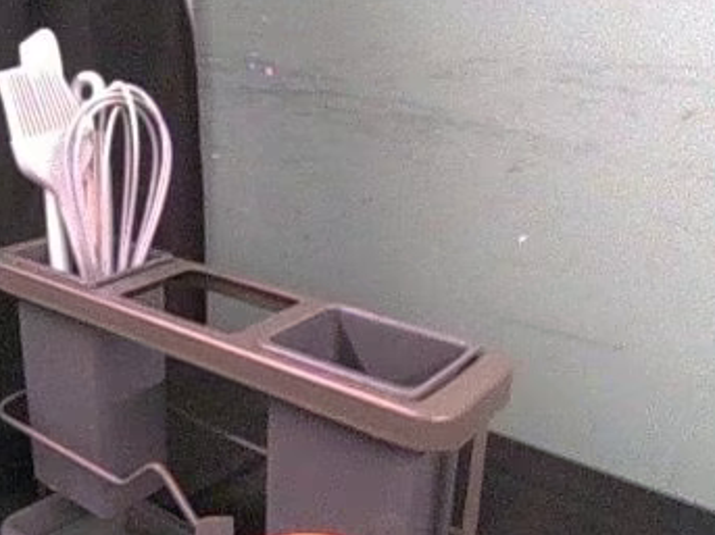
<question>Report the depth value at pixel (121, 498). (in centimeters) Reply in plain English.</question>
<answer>Relative to the camera, pixel (121, 498) sits at a depth of 38.0 centimeters.</answer>
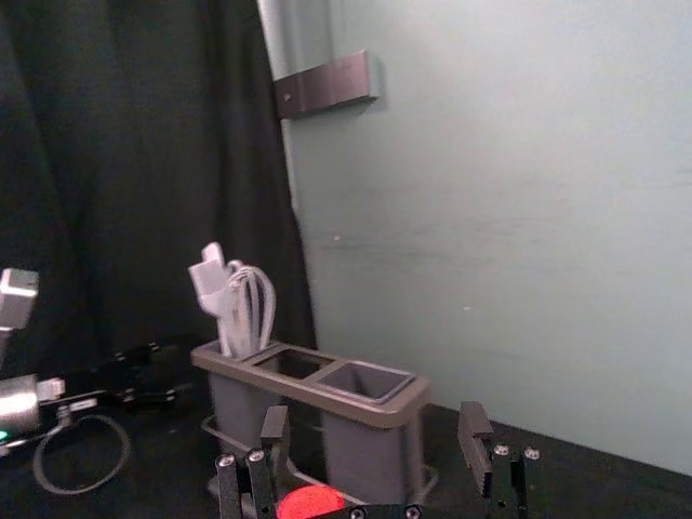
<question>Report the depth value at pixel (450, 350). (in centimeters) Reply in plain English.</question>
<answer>Relative to the camera, pixel (450, 350) sits at a depth of 90.0 centimeters.</answer>
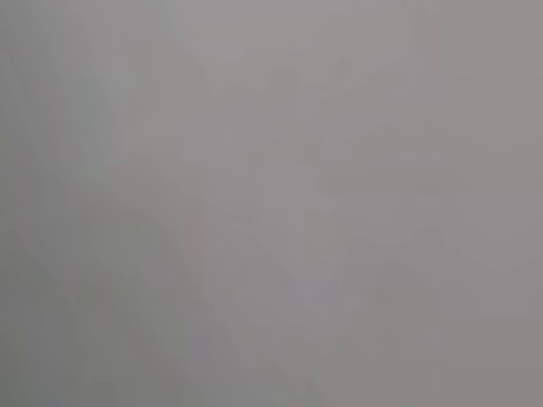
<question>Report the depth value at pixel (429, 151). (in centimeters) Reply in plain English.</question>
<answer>Relative to the camera, pixel (429, 151) sits at a depth of 68.2 centimeters.</answer>
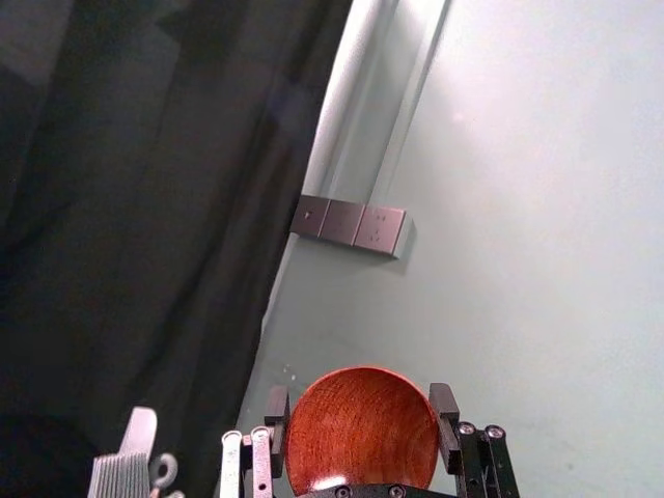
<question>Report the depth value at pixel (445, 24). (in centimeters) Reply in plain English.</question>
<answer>Relative to the camera, pixel (445, 24) sits at a depth of 82.0 centimeters.</answer>
